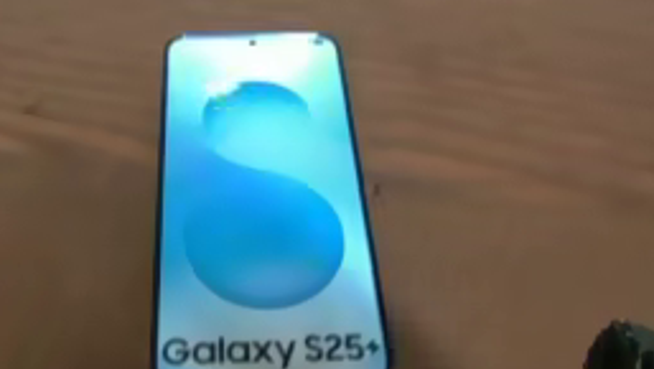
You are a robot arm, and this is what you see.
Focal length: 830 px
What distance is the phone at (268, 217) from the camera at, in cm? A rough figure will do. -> The camera is separated from the phone at (268, 217) by 29 centimetres.
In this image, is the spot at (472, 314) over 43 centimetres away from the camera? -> nope
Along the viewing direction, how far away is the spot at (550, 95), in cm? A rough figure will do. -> The depth of the spot at (550, 95) is 36 centimetres.
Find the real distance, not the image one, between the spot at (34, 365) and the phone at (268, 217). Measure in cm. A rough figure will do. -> The distance from the spot at (34, 365) to the phone at (268, 217) is 9 centimetres.
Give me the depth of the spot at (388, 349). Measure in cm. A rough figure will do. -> The spot at (388, 349) appears at a camera distance of 27 centimetres.
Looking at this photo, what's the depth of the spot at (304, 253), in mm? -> The depth of the spot at (304, 253) is 287 millimetres.
